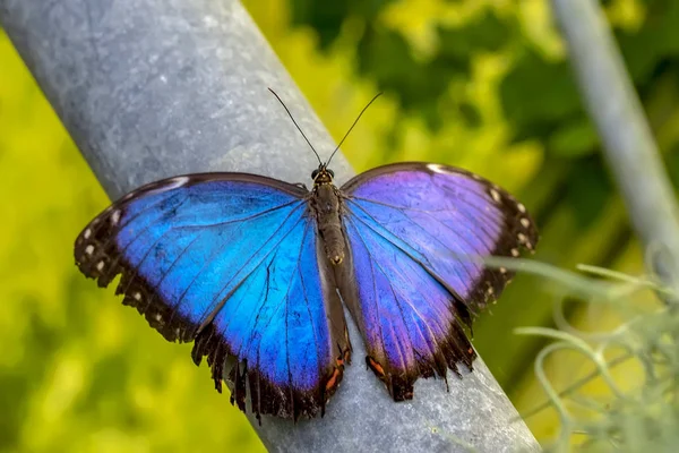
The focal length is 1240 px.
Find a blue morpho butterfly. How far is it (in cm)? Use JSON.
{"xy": [302, 270], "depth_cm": 32.3}
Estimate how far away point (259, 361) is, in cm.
30.5
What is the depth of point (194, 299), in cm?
31.5
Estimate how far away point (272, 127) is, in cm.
28.2
